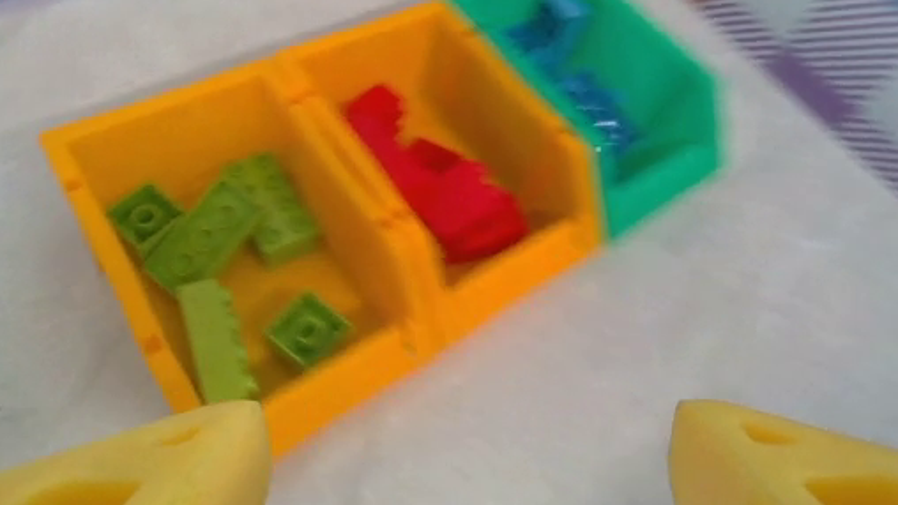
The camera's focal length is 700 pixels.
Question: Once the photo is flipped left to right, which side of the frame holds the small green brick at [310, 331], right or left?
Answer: right

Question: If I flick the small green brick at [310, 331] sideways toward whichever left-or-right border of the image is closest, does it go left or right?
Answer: left

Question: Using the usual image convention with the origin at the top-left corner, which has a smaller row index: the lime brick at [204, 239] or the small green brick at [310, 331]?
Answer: the lime brick

